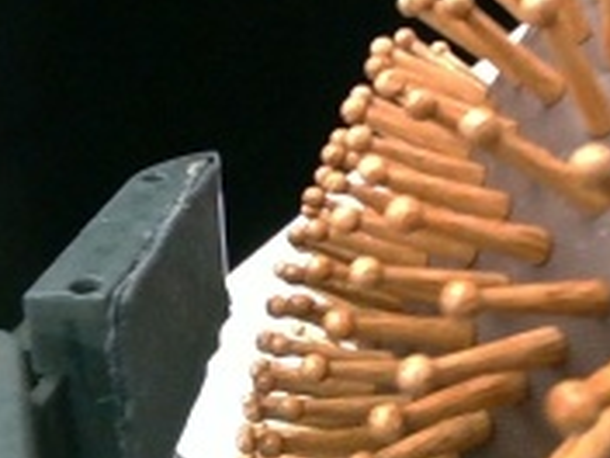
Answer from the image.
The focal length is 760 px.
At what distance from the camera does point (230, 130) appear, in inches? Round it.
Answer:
53 in
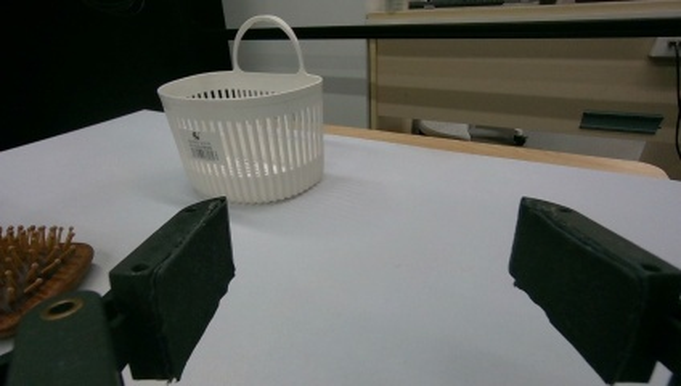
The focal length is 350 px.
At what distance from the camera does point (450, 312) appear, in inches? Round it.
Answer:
8 in
